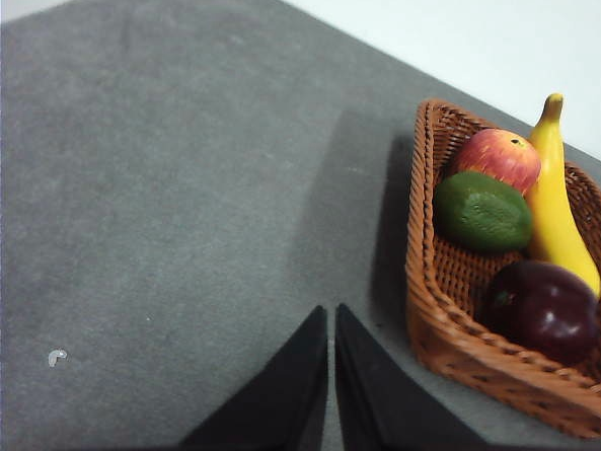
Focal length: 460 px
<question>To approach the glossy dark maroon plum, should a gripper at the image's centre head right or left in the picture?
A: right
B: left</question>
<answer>A</answer>
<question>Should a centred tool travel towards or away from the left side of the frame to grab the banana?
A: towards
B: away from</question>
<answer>B</answer>
